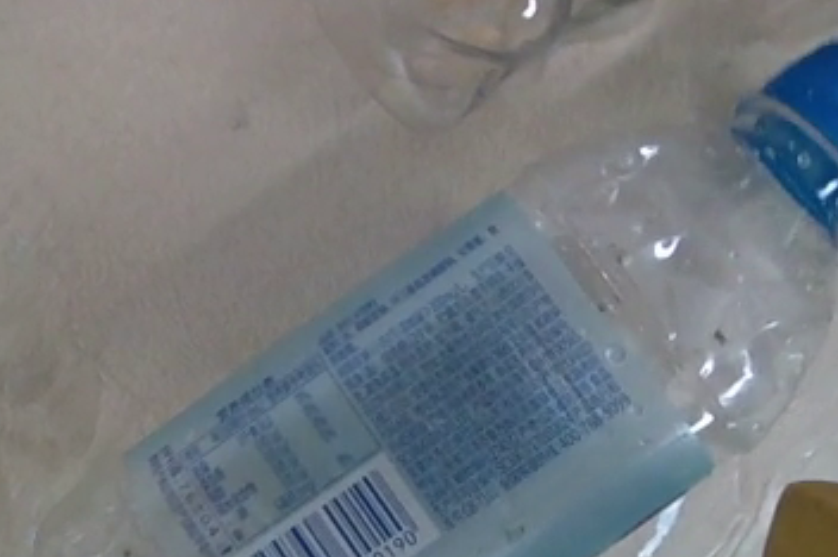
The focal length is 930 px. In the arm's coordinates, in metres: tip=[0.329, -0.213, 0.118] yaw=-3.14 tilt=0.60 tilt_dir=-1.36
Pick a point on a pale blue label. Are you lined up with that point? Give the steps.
Pale blue label: at (448, 460)
Spot straight below the gripper: (344, 460)
Error right in the image ≈ 0.015 m
Error up in the image ≈ 0.001 m
Image right, in the arm's axes = (cos(yaw), sin(yaw)) = (cos(-3.14), sin(-3.14)) = (-1.000, -0.002)
Image up, in the arm's axes = (-sin(yaw), cos(yaw)) = (0.002, -1.000)
Move = error right × image right + error up × image up = 0.015 × (-1.000, -0.002) + 0.001 × (0.002, -1.000) = (-0.015, -0.001) m
Goal = tip + move = (0.329, -0.213) + (-0.015, -0.001) = (0.314, -0.214) m
Distance to move = √((-0.015)² + (-0.001)²) = 0.015 m
Lined up (within 0.02 m)? 0.015 < 0.02, so yes
